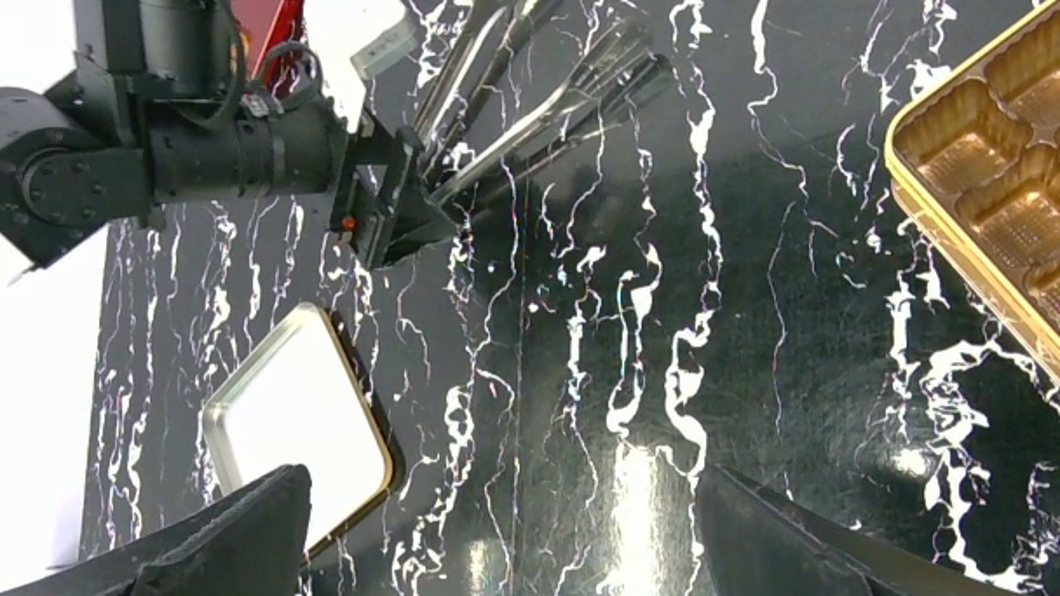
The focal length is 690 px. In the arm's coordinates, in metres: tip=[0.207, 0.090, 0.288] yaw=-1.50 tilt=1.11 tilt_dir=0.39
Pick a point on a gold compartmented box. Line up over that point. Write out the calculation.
Gold compartmented box: at (973, 152)
Where the gripper would land: (778, 482)
Offset right in the image ≈ 0.107 m
Offset up in the image ≈ 0.162 m
Image right, in the arm's axes = (cos(yaw), sin(yaw)) = (cos(-1.50), sin(-1.50)) = (0.071, -0.997)
Image up, in the arm's axes = (-sin(yaw), cos(yaw)) = (0.997, 0.071)
Move = offset right · image right + offset up · image up = 0.107 · (0.071, -0.997) + 0.162 · (0.997, 0.071) = (0.169, -0.095) m
Goal = tip + move = (0.207, 0.090) + (0.169, -0.095) = (0.376, -0.005) m
Distance to move = √(0.169² + (-0.095)²) = 0.194 m
Lined up to begin with (within 0.02 m)? 0.194 ≥ 0.02, so no
